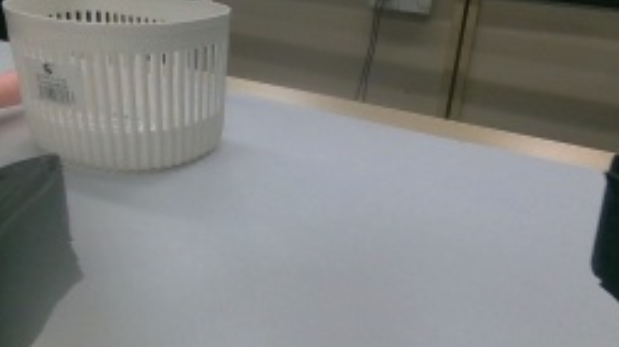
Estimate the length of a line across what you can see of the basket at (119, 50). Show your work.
Real span ≈ 15.0 cm
Edges: (26, 109), (228, 11)
Span in the image = √((228 − 26)² + (109 − 11)²) = 225 px
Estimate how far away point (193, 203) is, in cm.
32.5
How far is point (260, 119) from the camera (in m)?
0.455
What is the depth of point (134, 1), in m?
0.419
